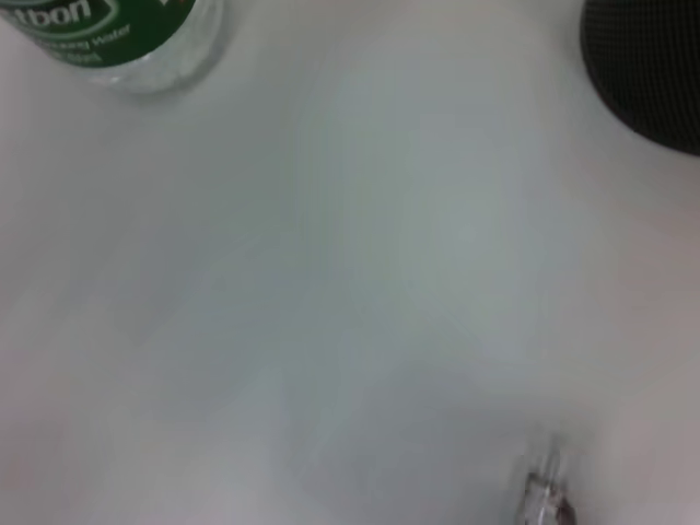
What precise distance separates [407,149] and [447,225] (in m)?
0.028

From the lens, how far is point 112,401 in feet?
0.683

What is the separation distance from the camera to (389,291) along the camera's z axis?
202 mm

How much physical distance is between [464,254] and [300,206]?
0.054 meters

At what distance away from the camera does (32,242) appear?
219 mm

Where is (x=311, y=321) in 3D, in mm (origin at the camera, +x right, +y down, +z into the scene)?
(-14, 18, 204)

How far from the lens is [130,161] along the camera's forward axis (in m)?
0.219

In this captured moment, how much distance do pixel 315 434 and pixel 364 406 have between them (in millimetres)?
17

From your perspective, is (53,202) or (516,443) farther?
(53,202)

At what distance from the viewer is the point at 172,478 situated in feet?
0.664

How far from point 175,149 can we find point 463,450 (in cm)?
13.1

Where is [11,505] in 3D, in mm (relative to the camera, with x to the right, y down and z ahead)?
(-108, 75, 208)

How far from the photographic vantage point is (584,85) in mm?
204

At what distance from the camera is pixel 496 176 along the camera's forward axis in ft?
0.667

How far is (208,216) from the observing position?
213 millimetres

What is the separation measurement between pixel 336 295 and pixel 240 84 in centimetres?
7.7

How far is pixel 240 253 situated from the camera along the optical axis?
21.0cm

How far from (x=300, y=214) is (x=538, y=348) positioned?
0.273 feet

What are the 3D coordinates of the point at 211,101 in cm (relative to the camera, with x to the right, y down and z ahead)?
(-4.8, -5.4, 21.9)
